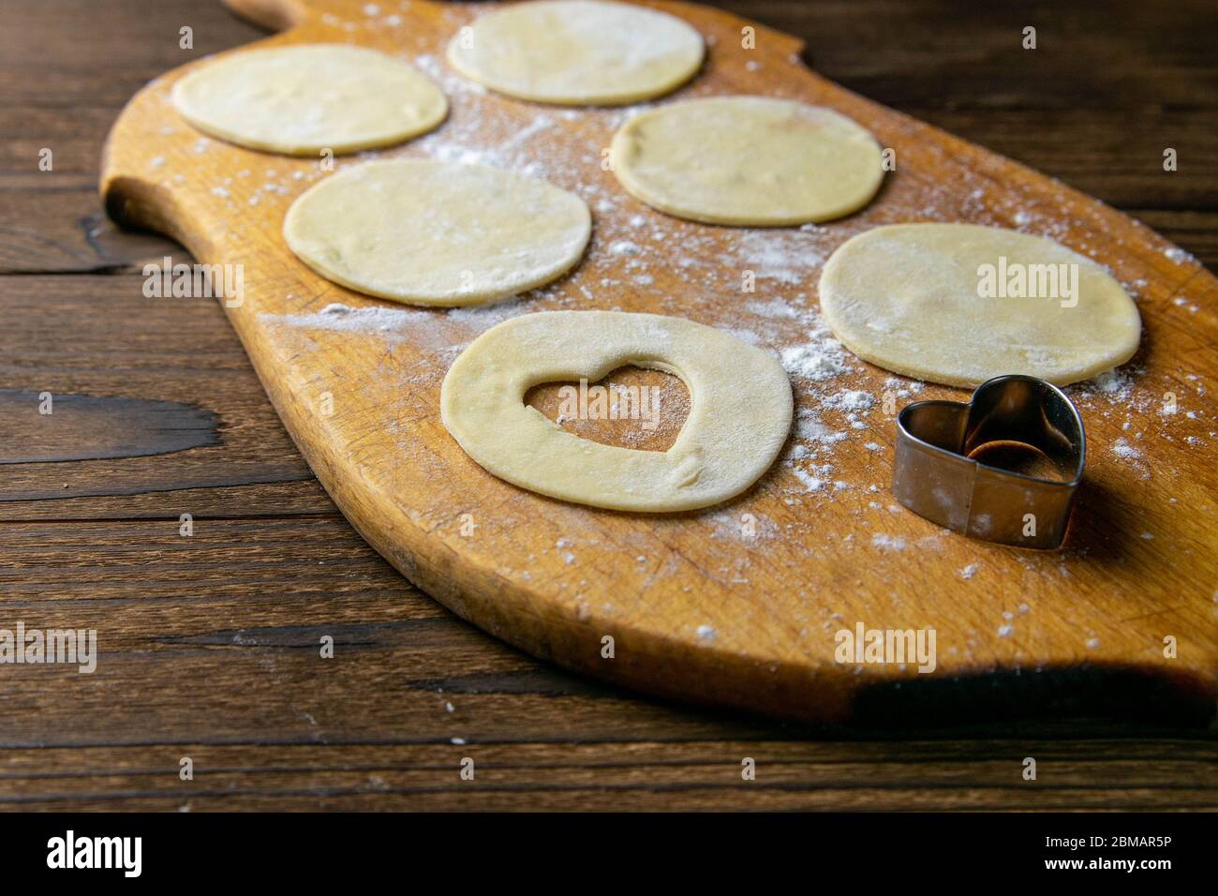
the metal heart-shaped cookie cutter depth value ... 407mm
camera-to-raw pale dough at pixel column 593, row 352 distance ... 464mm
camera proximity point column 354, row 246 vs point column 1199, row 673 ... point column 1199, row 673
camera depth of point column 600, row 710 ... 403mm
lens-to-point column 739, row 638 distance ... 396mm
